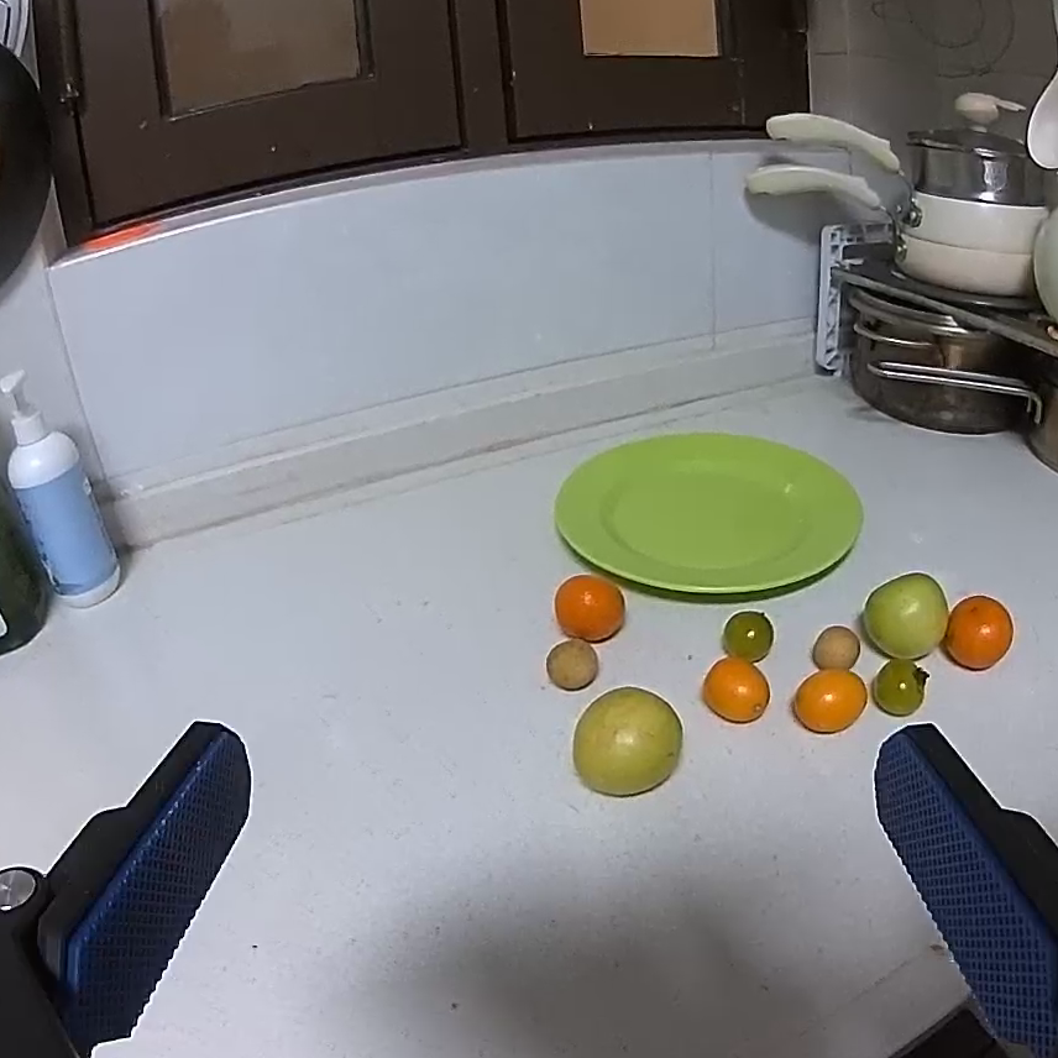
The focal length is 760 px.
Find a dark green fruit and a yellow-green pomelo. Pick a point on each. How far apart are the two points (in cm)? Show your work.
Dark green fruit: pixel (899, 687), depth ≈ 35.9 cm
Yellow-green pomelo: pixel (627, 743), depth ≈ 32.5 cm
Gap in the image plane ≈ 14.6 cm
Depth gap = 35.9 - 32.5 = 3.4 cm
Straight-line distance = sqrt(gap in the image plane^2 + depth gap^2) = sqrt(14.6^2 + 3.4^2) = 15.0 cm
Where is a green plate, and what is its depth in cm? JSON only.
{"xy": [707, 513], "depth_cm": 55.5}
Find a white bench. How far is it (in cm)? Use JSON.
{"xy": [347, 911], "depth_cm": 29.3}
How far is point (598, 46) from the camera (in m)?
0.641
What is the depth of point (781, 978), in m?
0.252
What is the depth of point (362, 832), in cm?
33.3
